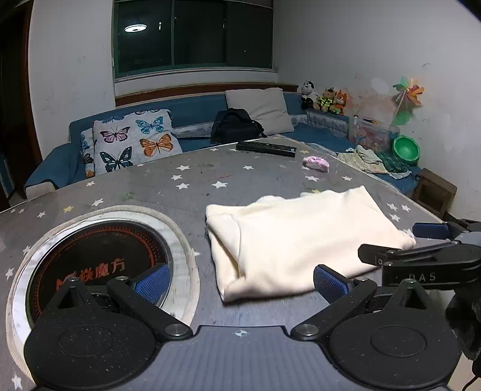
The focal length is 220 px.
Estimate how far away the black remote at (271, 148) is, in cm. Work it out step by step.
Actual span ≈ 16.0 cm
Edges: (236, 144), (295, 152)
Span in pixels = √((295 - 236)² + (152 - 144)²) = 60 px
Distance = focal length × actual span / span in pixels = 220 × 16.0 / 60 = 58.7 cm
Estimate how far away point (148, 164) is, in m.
0.518
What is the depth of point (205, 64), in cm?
226.8
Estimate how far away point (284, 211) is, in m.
0.309
